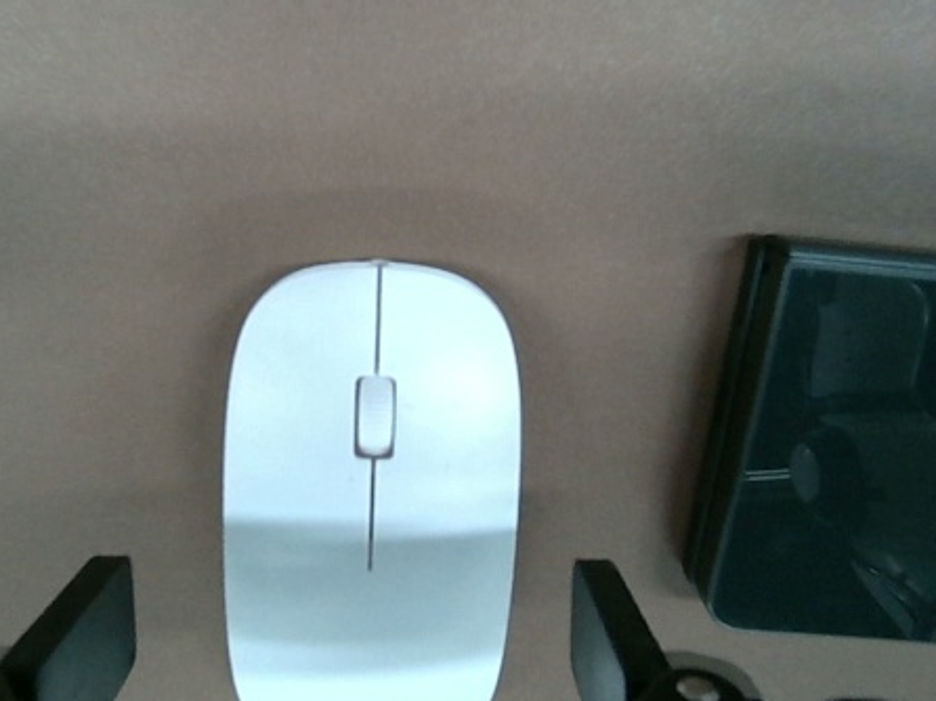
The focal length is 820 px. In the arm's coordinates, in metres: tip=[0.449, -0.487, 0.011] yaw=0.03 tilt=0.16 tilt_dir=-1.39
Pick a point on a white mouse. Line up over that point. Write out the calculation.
White mouse: pixel (372, 496)
Where the gripper would land: (352, 612)
Error right in the image ~ 0.005 m
Error up in the image ~ 0.029 m
Image right, in the arm's axes = (cos(yaw), sin(yaw)) = (cos(0.03), sin(0.03)) = (1.000, 0.030)
Image up, in the arm's axes = (-sin(yaw), cos(yaw)) = (-0.030, 1.000)
Move = error right * image right + error up * image up = 0.005 * (1.000, 0.030) + 0.029 * (-0.030, 1.000) = (0.004, 0.029) m
Goal = tip + move = (0.449, -0.487) + (0.004, 0.029) = (0.453, -0.458) m
Length of the move = sqrt(0.004**2 + 0.029**2) = 0.029 m
Lined up to begin with (within 0.02 m)? 0.029 >= 0.02, so no
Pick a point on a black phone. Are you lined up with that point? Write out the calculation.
Black phone: pixel (878, 445)
Where the gripper would land: (352, 612)
Error right in the image ~ 0.105 m
Error up in the image ~ 0.033 m
Image right, in the arm's axes = (cos(yaw), sin(yaw)) = (cos(0.03), sin(0.03)) = (1.000, 0.030)
Image up, in the arm's axes = (-sin(yaw), cos(yaw)) = (-0.030, 1.000)
Move = error right * image right + error up * image up = 0.105 * (1.000, 0.030) + 0.033 * (-0.030, 1.000) = (0.104, 0.036) m
Goal = tip + move = (0.449, -0.487) + (0.104, 0.036) = (0.553, -0.451) m
Length of the move = sqrt(0.104**2 + 0.036**2) = 0.110 m
Lined up (within 0.02 m)? 0.110 >= 0.02, so no
